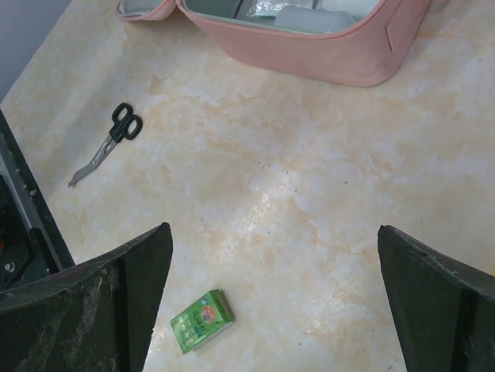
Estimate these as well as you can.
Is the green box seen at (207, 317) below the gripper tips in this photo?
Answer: yes
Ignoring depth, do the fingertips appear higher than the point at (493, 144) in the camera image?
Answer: no
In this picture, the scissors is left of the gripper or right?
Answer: left
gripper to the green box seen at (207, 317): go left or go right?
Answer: left
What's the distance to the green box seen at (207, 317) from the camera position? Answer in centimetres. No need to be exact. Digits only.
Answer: 32
